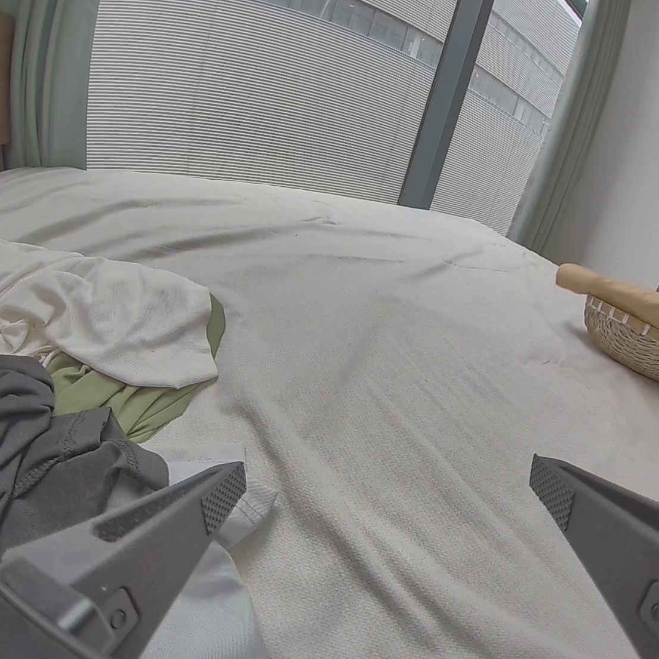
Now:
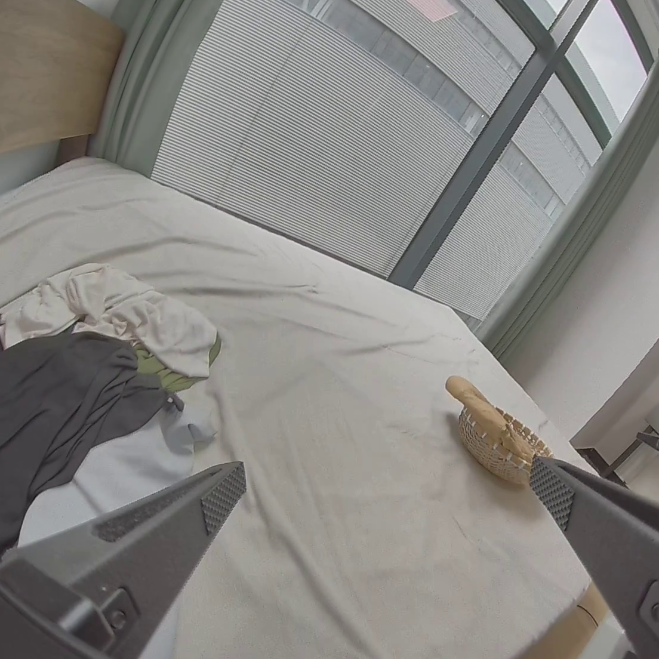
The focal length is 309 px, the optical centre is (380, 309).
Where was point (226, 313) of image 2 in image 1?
[221, 267]
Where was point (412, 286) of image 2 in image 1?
[428, 207]
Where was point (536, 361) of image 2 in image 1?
[576, 256]
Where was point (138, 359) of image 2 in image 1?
[54, 387]
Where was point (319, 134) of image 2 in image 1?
[271, 56]
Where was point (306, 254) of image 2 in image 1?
[301, 194]
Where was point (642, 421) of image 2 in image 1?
out of view
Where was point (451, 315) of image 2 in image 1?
[480, 225]
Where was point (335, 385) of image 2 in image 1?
[429, 323]
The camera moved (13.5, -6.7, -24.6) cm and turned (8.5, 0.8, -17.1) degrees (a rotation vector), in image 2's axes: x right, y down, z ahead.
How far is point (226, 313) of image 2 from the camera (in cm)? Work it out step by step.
Match in image 1: (221, 267)
Lens distortion: too large to triangulate
Depth by eye ≈ 61.7 cm
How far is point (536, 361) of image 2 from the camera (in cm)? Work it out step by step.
Match in image 1: (576, 256)
Lens distortion: too large to triangulate
Depth by eye ≈ 205.7 cm
